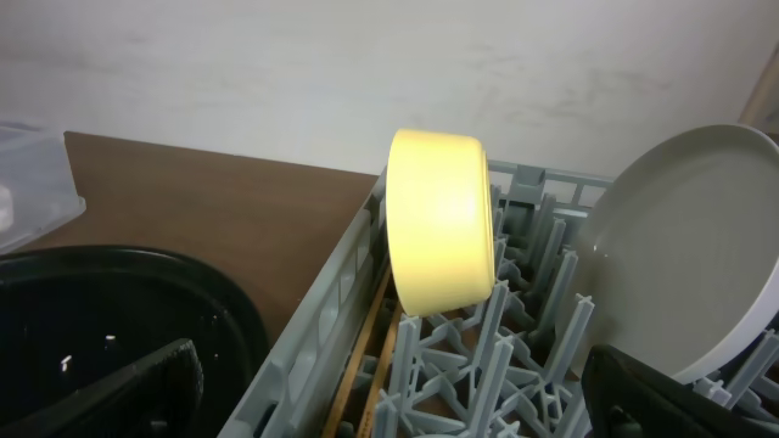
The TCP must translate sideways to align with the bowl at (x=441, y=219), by 2.9 centimetres right.
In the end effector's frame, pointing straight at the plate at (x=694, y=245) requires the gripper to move down.
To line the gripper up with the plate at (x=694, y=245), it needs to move 19.7 centimetres right.
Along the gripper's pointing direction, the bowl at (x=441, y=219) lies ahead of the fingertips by 12.5 centimetres.
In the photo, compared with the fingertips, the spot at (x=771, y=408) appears lower.
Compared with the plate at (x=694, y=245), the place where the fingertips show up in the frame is lower.
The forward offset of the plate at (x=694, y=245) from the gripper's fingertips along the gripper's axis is 15.1 centimetres.
